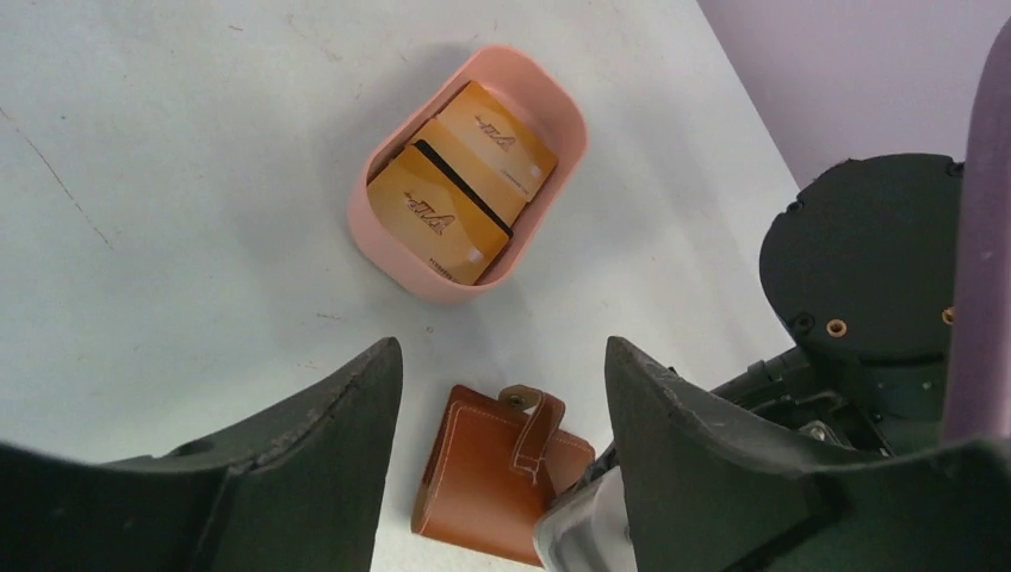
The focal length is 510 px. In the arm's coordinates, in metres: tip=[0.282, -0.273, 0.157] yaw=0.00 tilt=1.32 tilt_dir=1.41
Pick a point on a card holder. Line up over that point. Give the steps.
Card holder: at (507, 461)
Going straight down, the gripper lands at: (358, 416)
Gap right in the image ≈ 0.075 m
Gap up in the image ≈ -0.023 m
Image right, in the arm's axes = (cos(yaw), sin(yaw)) = (cos(0.00), sin(0.00)) = (1.000, 0.000)
Image up, in the arm's axes = (-sin(yaw), cos(yaw)) = (0.000, 1.000)
Move = gap right × image right + gap up × image up = 0.075 × (1.000, 0.000) + (-0.023) × (0.000, 1.000) = (0.075, -0.023) m
Goal = tip + move = (0.282, -0.273) + (0.075, -0.023) = (0.357, -0.296) m
Length of the move = √(0.075² + (-0.023)²) = 0.078 m
Lined up before the move (within 0.02 m)? 0.078 ≥ 0.02, so no
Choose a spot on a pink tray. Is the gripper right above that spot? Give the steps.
Pink tray: at (500, 68)
Going straight down, the gripper lands at: (358, 416)
Gap right in the image ≈ 0.065 m
Gap up in the image ≈ 0.244 m
Image right, in the arm's axes = (cos(yaw), sin(yaw)) = (cos(0.00), sin(0.00)) = (1.000, 0.000)
Image up, in the arm's axes = (-sin(yaw), cos(yaw)) = (0.000, 1.000)
Move = gap right × image right + gap up × image up = 0.065 × (1.000, 0.000) + 0.244 × (0.000, 1.000) = (0.065, 0.244) m
Goal = tip + move = (0.282, -0.273) + (0.065, 0.244) = (0.347, -0.029) m
Length of the move = √(0.065² + 0.244²) = 0.253 m
Lined up (within 0.02 m)? 0.253 ≥ 0.02, so no
